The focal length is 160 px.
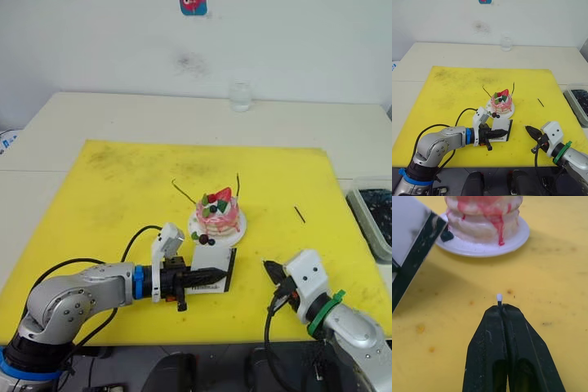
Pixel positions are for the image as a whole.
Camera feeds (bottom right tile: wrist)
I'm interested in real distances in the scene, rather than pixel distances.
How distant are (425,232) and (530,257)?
118 millimetres

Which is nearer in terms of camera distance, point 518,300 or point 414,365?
point 414,365

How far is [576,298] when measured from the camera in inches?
5.65

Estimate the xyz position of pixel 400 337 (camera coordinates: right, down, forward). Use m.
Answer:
(-0.065, 0.032, 0.113)

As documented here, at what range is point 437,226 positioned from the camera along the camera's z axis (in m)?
0.104

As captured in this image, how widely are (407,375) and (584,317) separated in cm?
13.7

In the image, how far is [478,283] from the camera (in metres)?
0.150

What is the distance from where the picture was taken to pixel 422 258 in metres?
0.108

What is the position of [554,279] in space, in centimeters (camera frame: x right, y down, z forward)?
(6.4, -1.4, 15.8)

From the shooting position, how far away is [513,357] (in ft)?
0.203

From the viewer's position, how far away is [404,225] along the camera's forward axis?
103mm

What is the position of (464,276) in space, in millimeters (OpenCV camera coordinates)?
(-25, -17, 156)

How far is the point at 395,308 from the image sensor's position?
0.117m

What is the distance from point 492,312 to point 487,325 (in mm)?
12

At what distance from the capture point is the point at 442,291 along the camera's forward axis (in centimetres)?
14.2

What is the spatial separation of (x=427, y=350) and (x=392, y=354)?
23 millimetres

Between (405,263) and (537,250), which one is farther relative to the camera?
(537,250)

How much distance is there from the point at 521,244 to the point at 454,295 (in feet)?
0.309

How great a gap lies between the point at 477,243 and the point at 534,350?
0.437 feet

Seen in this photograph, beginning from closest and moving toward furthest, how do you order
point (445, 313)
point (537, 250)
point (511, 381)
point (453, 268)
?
1. point (511, 381)
2. point (445, 313)
3. point (453, 268)
4. point (537, 250)

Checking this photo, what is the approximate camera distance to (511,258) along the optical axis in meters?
0.178

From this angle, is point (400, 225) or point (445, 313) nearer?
point (400, 225)

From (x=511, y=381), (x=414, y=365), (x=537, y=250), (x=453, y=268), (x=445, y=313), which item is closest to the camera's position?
(x=511, y=381)
